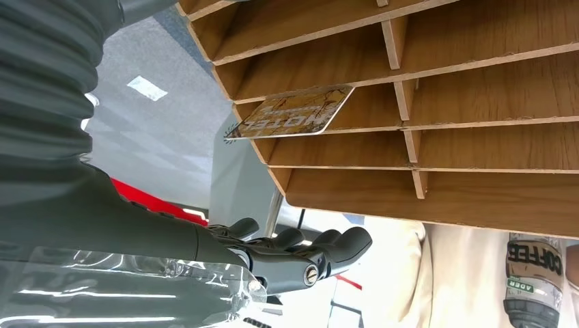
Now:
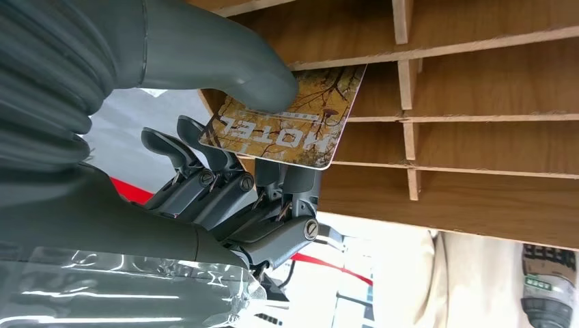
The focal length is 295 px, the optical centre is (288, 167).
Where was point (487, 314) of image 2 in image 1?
[470, 314]
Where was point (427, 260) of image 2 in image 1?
[413, 260]
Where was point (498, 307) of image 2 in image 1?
[480, 307]
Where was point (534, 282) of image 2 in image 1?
[516, 284]
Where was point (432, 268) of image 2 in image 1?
[418, 268]
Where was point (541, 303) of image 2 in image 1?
[523, 305]
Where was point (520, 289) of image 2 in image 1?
[503, 290]
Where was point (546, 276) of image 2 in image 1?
[529, 278]
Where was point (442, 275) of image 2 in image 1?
[428, 275]
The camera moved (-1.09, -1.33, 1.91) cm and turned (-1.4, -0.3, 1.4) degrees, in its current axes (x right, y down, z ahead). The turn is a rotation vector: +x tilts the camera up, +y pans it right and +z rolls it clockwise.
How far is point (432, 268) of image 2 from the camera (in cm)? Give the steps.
Match in image 1: (418, 268)
Lens distortion: small
Corrected for the turn = (418, 268) rotated by (1.4, 0.3, -1.4) degrees = (421, 257)
Parallax in x = 421 - 432 = -11 px
Pixels from centre = 421 - 288 = 133 px
Depth = (focal length × move right - pixels from centre × move ahead) / parallax = (295 × (-1.09) - 133 × 1.91) / (-11) = (-321.55 - 254.03) / (-11) = -575.58 / (-11) = 52.3 cm
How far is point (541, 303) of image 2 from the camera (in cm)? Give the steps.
Match in image 1: (523, 305)
Lens distortion: small
Corrected for the turn = (523, 305) rotated by (1.4, 0.3, -1.4) degrees = (526, 291)
Parallax in x = 526 - 541 = -15 px
Pixels from centre = 526 - 288 = 238 px
Depth = (focal length × move right - pixels from centre × move ahead) / parallax = (295 × (-1.09) - 238 × 1.91) / (-15) = (-321.55 - 454.58) / (-15) = -776.13 / (-15) = 51.7 cm
